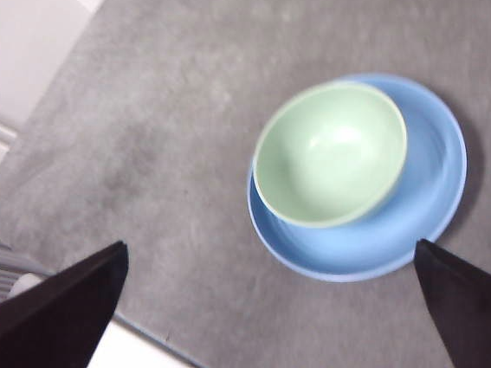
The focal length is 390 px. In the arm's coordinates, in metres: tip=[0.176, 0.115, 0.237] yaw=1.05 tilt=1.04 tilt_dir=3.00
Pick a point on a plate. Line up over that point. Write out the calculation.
Plate: at (371, 247)
Where the gripper would land: (432, 339)
Error right in the image ≈ -0.033 m
Error up in the image ≈ 0.071 m
Image right, in the arm's axes = (cos(yaw), sin(yaw)) = (cos(1.05), sin(1.05)) = (0.498, 0.867)
Image up, in the arm's axes = (-sin(yaw), cos(yaw)) = (-0.867, 0.498)
Move = error right × image right + error up × image up = -0.033 × (0.498, 0.867) + 0.071 × (-0.867, 0.498) = (-0.078, 0.007) m
New position = tip + move = (0.176, 0.115) + (-0.078, 0.007) = (0.098, 0.122) m
Distance to move = √((-0.078)² + 0.007²) = 0.078 m
Lined up already (within 0.02 m)? 0.078 ≥ 0.02, so no
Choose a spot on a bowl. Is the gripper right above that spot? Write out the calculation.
Bowl: at (330, 153)
Where the gripper would land: (432, 339)
Error right in the image ≈ -0.060 m
Error up in the image ≈ 0.172 m
Image right, in the arm's axes = (cos(yaw), sin(yaw)) = (cos(1.05), sin(1.05)) = (0.498, 0.867)
Image up, in the arm's axes = (-sin(yaw), cos(yaw)) = (-0.867, 0.498)
Move = error right × image right + error up × image up = -0.060 × (0.498, 0.867) + 0.172 × (-0.867, 0.498) = (-0.179, 0.034) m
New position = tip + move = (0.176, 0.115) + (-0.179, 0.034) = (-0.003, 0.149) m
Distance to move = √((-0.179)² + 0.034²) = 0.182 m
Lined up (within 0.02 m)? 0.182 ≥ 0.02, so no
